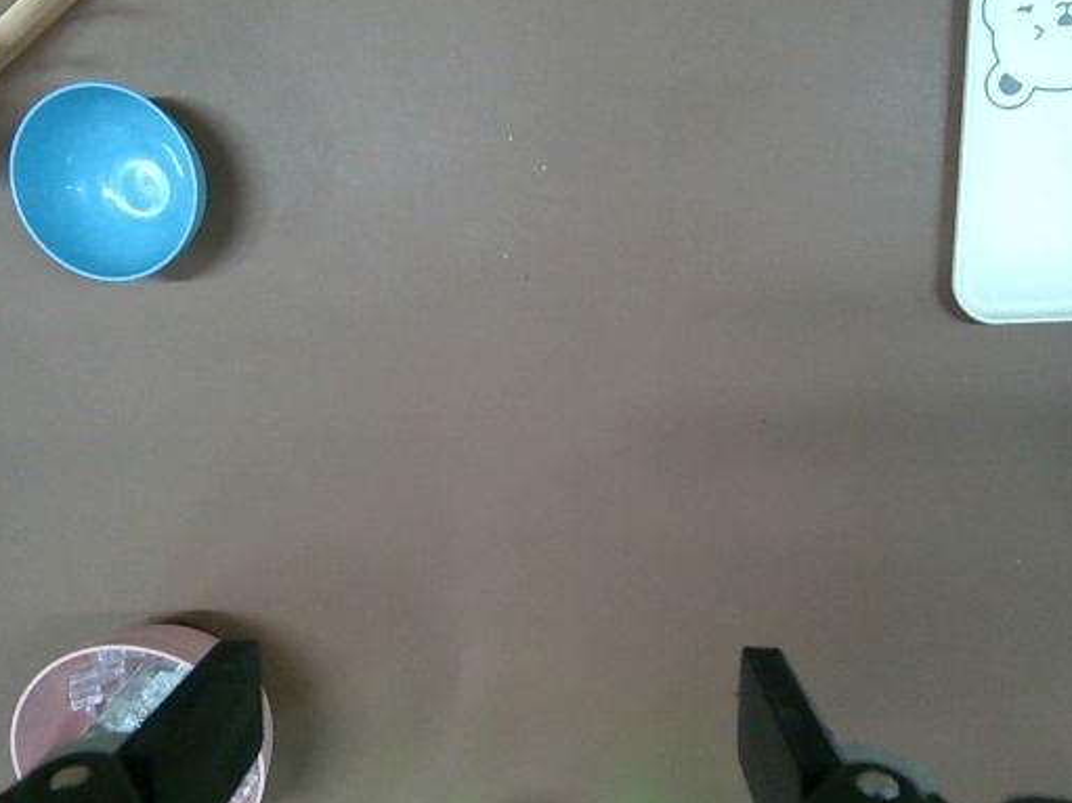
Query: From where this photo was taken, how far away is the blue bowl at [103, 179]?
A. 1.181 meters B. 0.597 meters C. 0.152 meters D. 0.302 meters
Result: B
